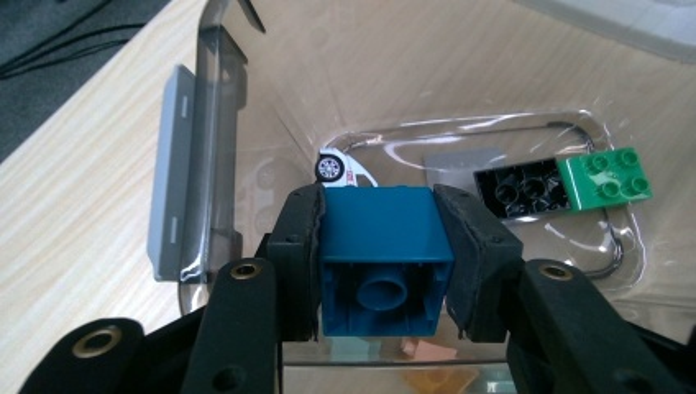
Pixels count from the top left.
Side to side, the width of the green block located at (606, 178) is about 4.5 cm.
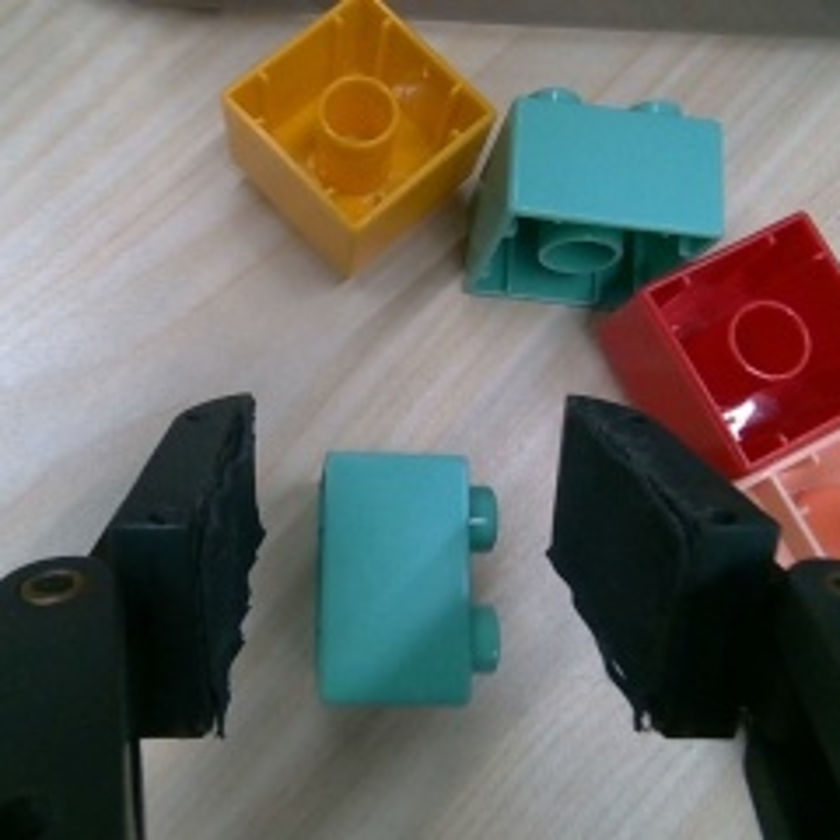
Side to side, the width of the teal block located at (397, 579) is about 2.2 cm.
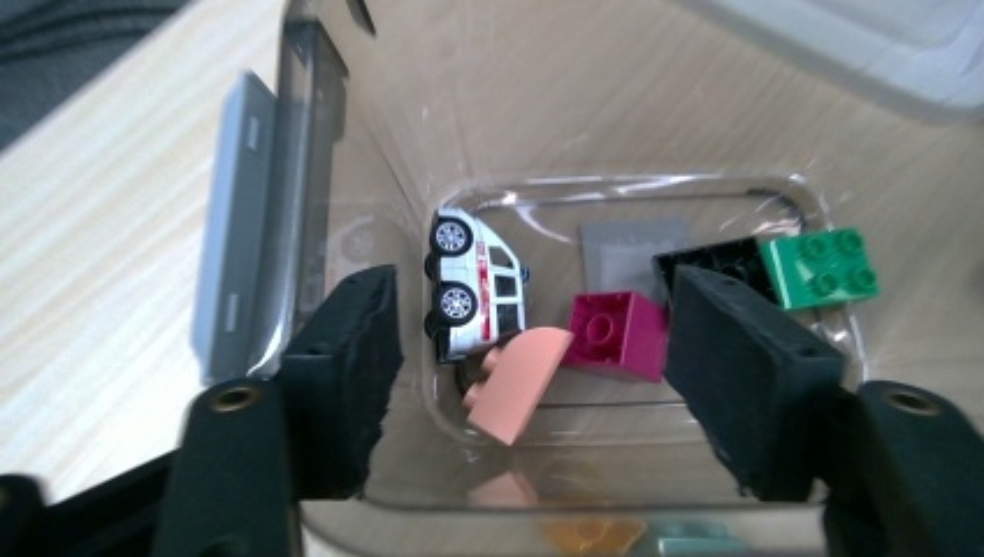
Side to side, the width of the salmon curved block located at (518, 384) is about 2.7 cm.
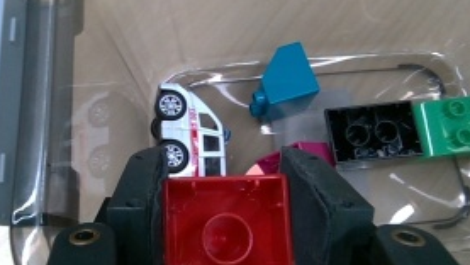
Side to side, the width of the blue block located at (289, 78) is about 3.4 cm.
